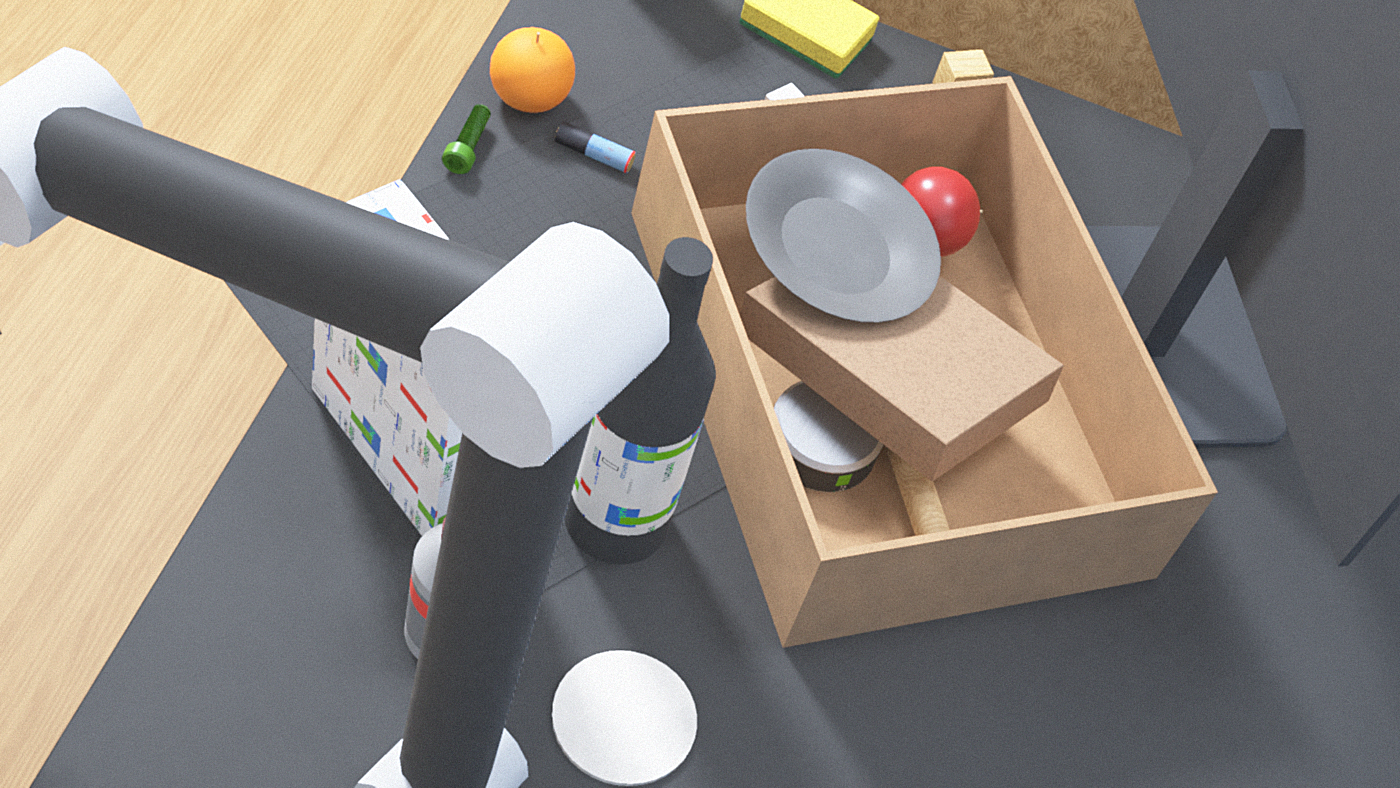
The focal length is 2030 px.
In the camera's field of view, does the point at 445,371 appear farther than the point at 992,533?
No

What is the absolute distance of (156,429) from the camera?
243.8cm

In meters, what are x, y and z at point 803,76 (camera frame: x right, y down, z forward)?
(0.090, -0.275, 1.759)

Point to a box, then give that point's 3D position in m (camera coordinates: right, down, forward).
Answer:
(909, 370), at (0.151, -0.017, 1.465)

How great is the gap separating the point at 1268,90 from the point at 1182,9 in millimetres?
189

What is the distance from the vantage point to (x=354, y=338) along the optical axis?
1369 millimetres

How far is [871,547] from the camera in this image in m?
1.345

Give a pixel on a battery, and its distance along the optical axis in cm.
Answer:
[595,147], 164.7 cm

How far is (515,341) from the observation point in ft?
2.659

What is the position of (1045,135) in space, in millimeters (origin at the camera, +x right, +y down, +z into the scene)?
(301, -225, 1772)

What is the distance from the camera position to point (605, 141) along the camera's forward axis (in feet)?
5.413

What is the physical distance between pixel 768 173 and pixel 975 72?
310mm

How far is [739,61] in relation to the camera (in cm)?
175.6

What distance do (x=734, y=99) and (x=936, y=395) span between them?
1.312 feet

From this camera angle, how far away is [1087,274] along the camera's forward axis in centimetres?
154.4

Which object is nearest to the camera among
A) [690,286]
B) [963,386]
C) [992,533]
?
[690,286]

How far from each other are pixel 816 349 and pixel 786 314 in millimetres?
37

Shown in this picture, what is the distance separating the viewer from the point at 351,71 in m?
2.827

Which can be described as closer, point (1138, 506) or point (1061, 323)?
point (1138, 506)
